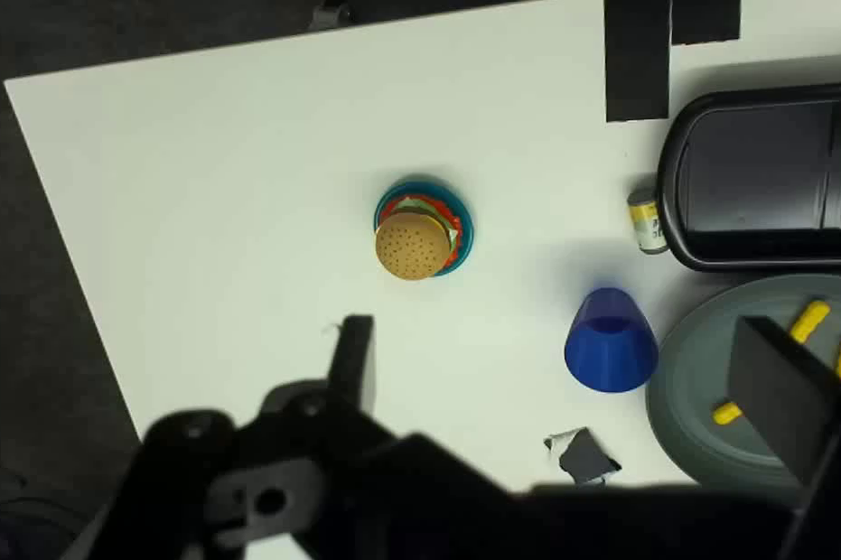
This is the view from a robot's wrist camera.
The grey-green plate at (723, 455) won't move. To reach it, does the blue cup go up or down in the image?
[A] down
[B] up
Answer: A
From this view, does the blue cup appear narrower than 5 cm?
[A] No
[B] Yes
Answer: A
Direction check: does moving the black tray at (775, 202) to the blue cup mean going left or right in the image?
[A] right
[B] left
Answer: B
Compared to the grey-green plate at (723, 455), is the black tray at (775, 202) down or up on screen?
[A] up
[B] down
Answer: A
